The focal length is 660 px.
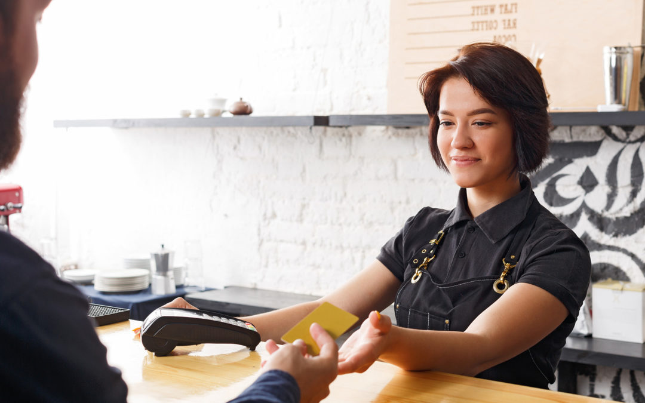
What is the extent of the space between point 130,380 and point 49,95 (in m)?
3.64

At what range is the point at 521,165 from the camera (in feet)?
5.82

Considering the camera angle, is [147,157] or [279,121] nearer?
[279,121]

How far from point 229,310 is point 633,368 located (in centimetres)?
184

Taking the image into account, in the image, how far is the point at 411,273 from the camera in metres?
1.84

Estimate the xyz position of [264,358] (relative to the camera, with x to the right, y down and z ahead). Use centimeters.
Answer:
(-13, 34, 141)

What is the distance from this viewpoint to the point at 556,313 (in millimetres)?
1524

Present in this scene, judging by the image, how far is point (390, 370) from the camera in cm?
134

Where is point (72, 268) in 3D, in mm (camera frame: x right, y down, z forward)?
(-1657, 443, 4352)

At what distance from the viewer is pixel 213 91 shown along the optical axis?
12.4ft

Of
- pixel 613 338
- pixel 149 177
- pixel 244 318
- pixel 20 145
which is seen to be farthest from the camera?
pixel 149 177

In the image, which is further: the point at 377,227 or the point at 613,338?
the point at 377,227

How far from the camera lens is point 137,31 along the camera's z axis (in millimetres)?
4043

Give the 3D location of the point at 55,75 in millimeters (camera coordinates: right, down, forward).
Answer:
(-1787, -844, 4398)

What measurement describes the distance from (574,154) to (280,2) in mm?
1733

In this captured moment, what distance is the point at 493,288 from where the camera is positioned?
5.42ft

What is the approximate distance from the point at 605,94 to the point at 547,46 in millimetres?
324

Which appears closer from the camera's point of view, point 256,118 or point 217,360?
point 217,360

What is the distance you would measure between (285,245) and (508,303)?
86.8 inches

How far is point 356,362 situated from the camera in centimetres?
118

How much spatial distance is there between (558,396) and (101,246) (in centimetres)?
367

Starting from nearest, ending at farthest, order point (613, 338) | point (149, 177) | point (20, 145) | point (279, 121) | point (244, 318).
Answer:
point (20, 145), point (244, 318), point (613, 338), point (279, 121), point (149, 177)

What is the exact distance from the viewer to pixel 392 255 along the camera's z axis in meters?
1.93
